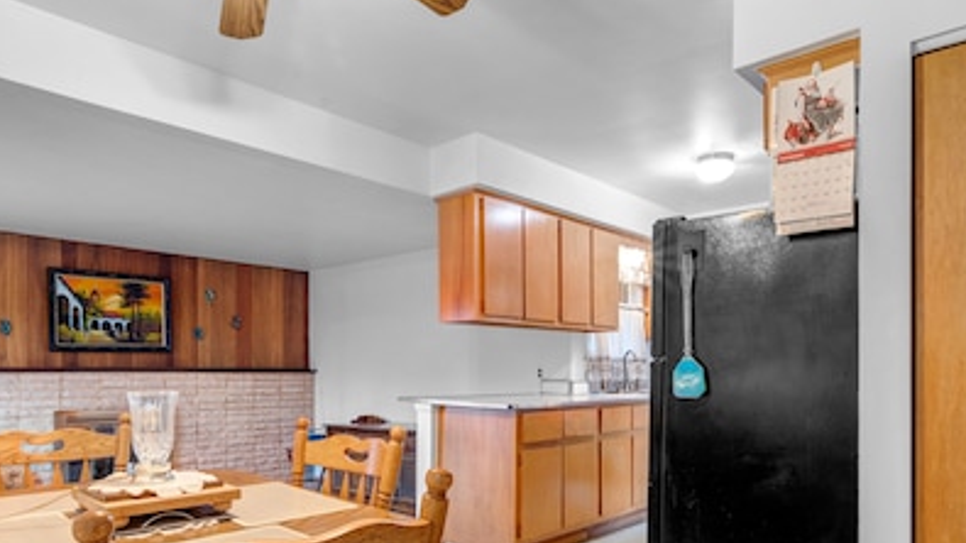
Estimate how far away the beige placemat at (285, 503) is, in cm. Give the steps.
Edges: (232, 516), (356, 504)
Physical size: about 32.2 cm
Apparent size = sqrt((356 - 232)^2 + (516 - 504)^2) = 125 px
Focal length: about 690 px
Depth = focal length * physical size / apparent size = 690 * 32.2 / 125 = 177.7 cm
